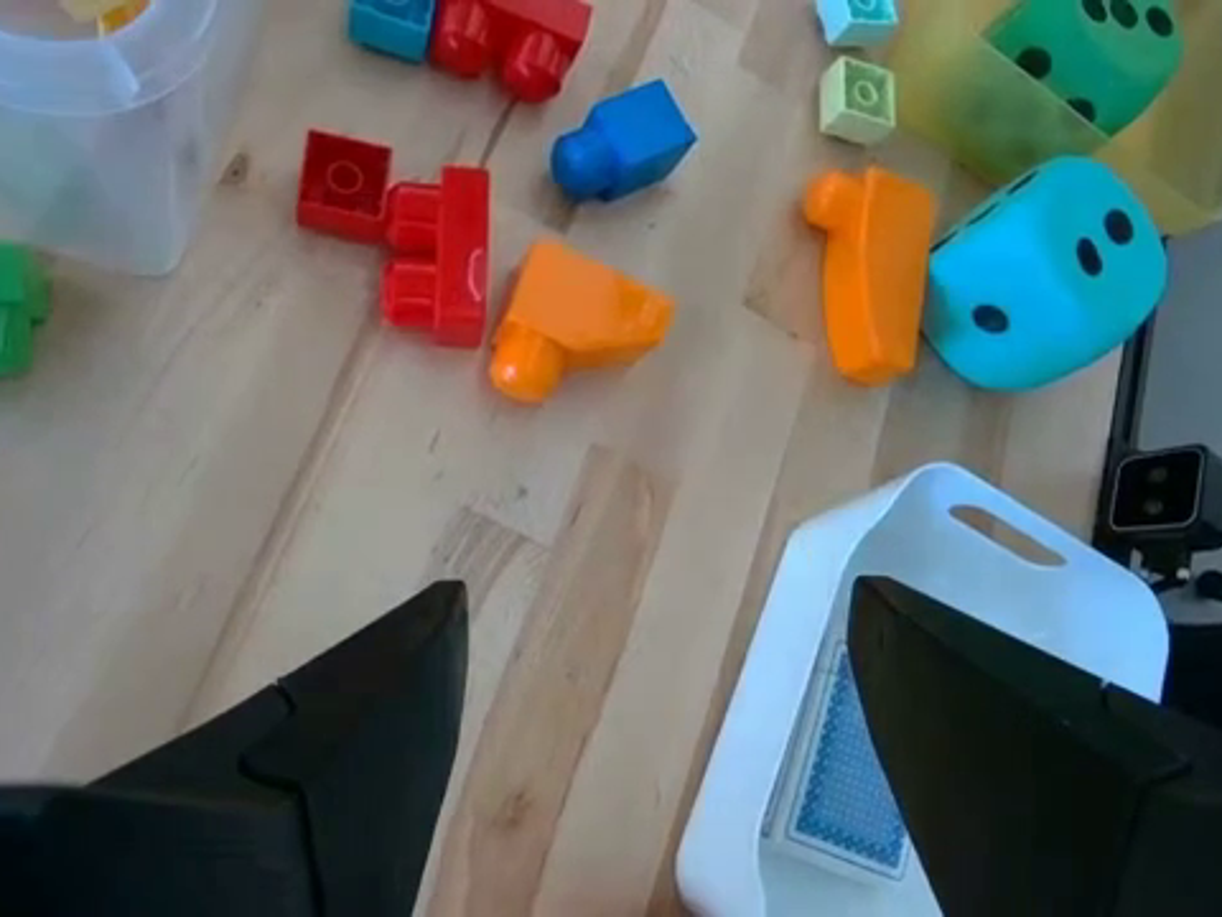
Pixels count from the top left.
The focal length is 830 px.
<question>If something is placed just left of the blue block located at (619, 154) in the picture, is it on the side of the blue block located at (619, 154) that faces the red block located at (342, 174)?</question>
<answer>yes</answer>
<question>Which way would a fan aimed from the blue block located at (619, 154) at the red block located at (342, 174) push the air, right or left as seen by the camera?</question>
<answer>left</answer>
